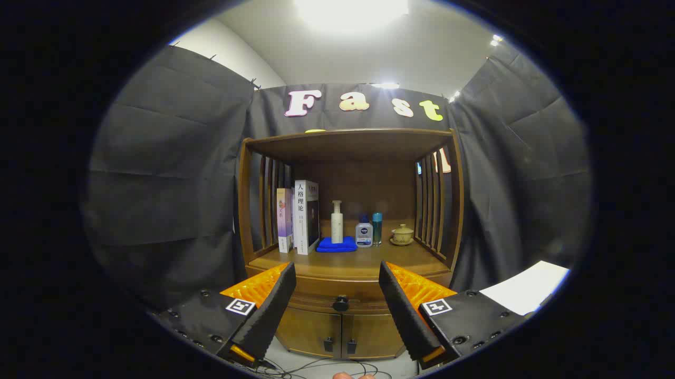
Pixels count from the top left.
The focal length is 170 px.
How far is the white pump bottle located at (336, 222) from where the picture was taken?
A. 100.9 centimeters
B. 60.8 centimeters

B

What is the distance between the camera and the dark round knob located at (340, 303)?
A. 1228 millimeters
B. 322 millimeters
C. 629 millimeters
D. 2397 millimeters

B

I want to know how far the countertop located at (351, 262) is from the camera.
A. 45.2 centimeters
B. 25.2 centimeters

A

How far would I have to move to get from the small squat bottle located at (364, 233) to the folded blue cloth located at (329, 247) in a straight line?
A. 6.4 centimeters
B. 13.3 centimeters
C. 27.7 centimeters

B

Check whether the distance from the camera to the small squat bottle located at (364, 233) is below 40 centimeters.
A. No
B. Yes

A

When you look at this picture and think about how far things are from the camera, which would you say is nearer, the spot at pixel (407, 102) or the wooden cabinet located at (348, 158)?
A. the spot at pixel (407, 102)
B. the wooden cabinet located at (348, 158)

B

